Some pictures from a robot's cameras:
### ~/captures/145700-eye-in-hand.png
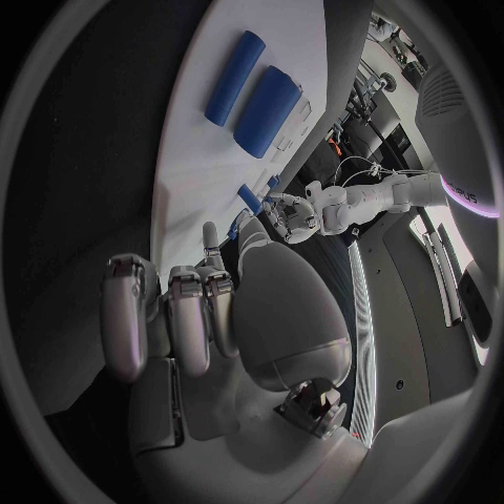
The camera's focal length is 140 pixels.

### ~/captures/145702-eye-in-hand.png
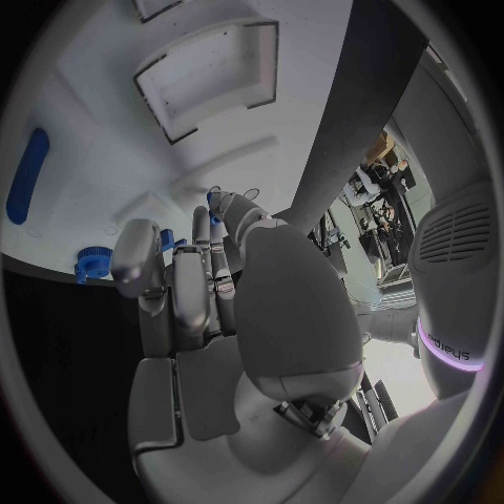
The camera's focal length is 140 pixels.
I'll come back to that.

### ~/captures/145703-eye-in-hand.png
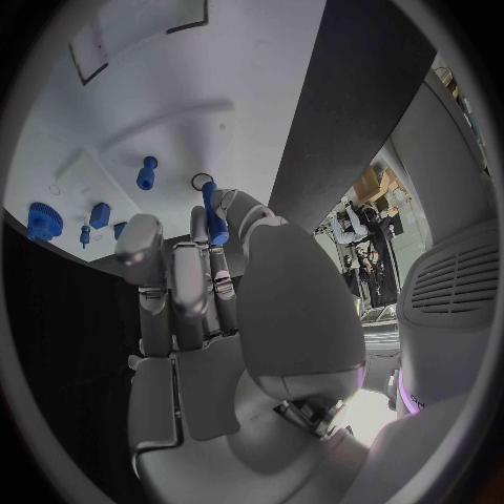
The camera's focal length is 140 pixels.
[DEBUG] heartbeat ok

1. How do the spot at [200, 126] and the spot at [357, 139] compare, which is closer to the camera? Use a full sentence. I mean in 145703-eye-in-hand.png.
Between the spot at [357, 139] and the spot at [200, 126], the nearer to the camera turns out to be the spot at [200, 126].
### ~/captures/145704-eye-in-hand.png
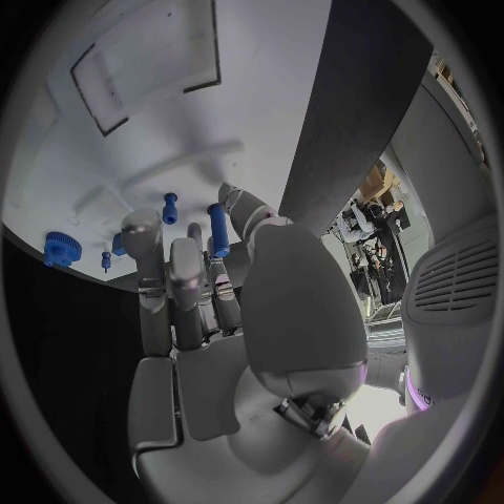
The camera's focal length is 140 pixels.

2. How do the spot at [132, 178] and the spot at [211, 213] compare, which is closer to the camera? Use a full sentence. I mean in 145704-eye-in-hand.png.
When the spot at [132, 178] and the spot at [211, 213] are compared by distance to the camera, the closer is the spot at [132, 178].
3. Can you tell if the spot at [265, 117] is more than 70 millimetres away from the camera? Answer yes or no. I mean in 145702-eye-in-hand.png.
yes
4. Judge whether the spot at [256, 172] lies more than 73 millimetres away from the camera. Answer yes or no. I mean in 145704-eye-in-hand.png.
yes
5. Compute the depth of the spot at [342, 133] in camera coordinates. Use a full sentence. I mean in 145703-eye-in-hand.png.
Relative to the camera, the spot at [342, 133] sits at a depth of 116 millimetres.
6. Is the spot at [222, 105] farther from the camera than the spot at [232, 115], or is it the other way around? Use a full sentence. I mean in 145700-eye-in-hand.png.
For the spot at [222, 105] versus the spot at [232, 115], the deeper object is the spot at [232, 115].
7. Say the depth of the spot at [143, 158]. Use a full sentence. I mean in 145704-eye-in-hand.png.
The spot at [143, 158] is at a depth of 80 millimetres.
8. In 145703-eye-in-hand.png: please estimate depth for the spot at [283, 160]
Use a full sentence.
The spot at [283, 160] sits 141 millimetres from the camera.
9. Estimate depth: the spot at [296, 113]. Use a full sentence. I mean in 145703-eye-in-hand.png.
The spot at [296, 113] has a depth from the camera of 96 millimetres.
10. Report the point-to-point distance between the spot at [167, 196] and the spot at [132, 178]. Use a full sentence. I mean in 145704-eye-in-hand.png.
As the crow flies, the spot at [167, 196] to the spot at [132, 178] is 33 millimetres.
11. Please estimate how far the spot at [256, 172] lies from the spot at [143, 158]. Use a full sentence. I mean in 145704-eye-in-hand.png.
distance from the spot at [256, 172] to the spot at [143, 158] is roughly 100 millimetres
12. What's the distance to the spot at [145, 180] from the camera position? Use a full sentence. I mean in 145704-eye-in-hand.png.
The distance from the camera to the spot at [145, 180] is 93 millimetres.
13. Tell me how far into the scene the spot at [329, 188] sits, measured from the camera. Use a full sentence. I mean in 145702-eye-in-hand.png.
The distance between the lens and the spot at [329, 188] is 272 millimetres.
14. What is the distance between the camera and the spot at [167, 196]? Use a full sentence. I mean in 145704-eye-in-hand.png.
The camera depth at the spot at [167, 196] is 110 millimetres.
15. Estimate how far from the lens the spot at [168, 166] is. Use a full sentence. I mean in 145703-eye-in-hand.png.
The spot at [168, 166] lies at roughly 102 millimetres from the camera.
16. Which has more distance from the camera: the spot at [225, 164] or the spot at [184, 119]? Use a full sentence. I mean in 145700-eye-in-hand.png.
Depth comparison of the spot at [184, 119] and the spot at [225, 164]: the farther is the spot at [225, 164].
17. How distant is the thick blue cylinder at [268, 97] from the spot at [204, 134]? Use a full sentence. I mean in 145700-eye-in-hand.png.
From the spot at [204, 134] to the thick blue cylinder at [268, 97] it is 53 millimetres.
